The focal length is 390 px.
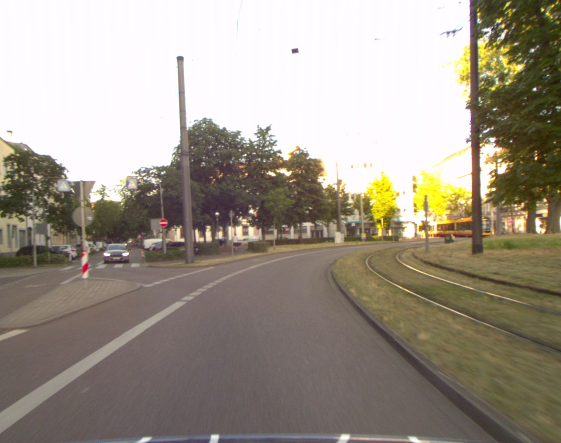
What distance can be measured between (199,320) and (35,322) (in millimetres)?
3193

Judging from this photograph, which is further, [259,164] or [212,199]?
[259,164]

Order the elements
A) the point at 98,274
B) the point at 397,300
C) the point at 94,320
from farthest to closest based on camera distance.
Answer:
the point at 98,274 > the point at 397,300 > the point at 94,320

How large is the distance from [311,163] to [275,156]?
246 inches

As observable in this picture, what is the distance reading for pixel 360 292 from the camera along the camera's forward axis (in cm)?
1010

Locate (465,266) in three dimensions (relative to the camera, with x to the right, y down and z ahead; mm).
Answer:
(6308, 1635, 14902)

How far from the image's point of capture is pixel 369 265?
18681 mm

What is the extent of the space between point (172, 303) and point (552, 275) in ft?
31.7

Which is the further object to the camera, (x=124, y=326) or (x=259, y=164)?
(x=259, y=164)

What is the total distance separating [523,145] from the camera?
15.9 meters

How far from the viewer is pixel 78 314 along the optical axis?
751 cm

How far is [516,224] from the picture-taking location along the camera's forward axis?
8947cm

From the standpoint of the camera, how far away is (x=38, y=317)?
22.8ft

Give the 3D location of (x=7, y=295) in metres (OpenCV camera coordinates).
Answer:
(-8.78, 2.35, 10.91)

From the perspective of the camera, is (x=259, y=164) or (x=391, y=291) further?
(x=259, y=164)

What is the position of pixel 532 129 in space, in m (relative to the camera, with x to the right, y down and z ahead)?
(7.93, -2.93, 14.35)

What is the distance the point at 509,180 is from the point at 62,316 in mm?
15002

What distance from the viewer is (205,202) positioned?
35.5 meters

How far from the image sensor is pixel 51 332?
6.16 metres

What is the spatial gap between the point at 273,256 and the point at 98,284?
52.9 ft

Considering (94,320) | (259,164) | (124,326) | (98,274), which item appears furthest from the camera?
(259,164)

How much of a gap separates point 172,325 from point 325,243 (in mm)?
39345

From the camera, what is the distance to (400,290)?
1076 centimetres
